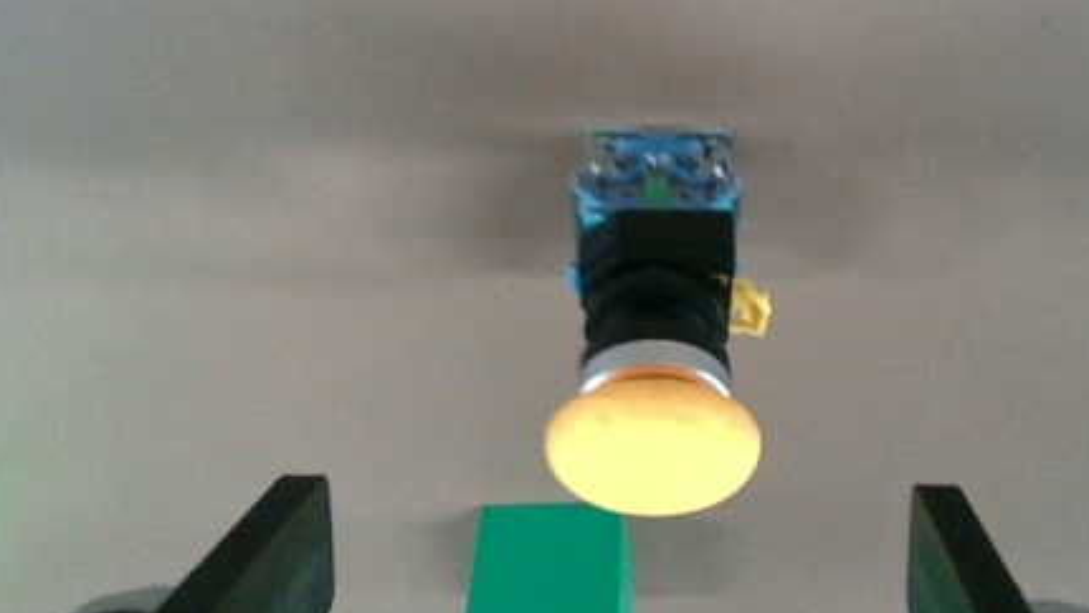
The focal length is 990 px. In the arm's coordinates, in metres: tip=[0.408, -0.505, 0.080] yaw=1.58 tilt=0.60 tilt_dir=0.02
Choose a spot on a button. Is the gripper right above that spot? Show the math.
Button: at (654, 310)
Going straight down, the gripper lands at: (625, 457)
Gap right in the image ≈ 0.005 m
Gap up in the image ≈ 0.013 m
Image right, in the arm's axes = (cos(yaw), sin(yaw)) = (cos(1.58), sin(1.58)) = (-0.009, 1.000)
Image up, in the arm's axes = (-sin(yaw), cos(yaw)) = (-1.000, -0.009)
Move = gap right × image right + gap up × image up = 0.005 × (-0.009, 1.000) + 0.013 × (-1.000, -0.009) = (-0.013, 0.005) m
New position = tip + move = (0.408, -0.505) + (-0.013, 0.005) = (0.395, -0.500) m
Distance to move = √((-0.013)² + 0.005²) = 0.014 m
Lined up (within 0.02 m)? 0.014 < 0.02, so yes
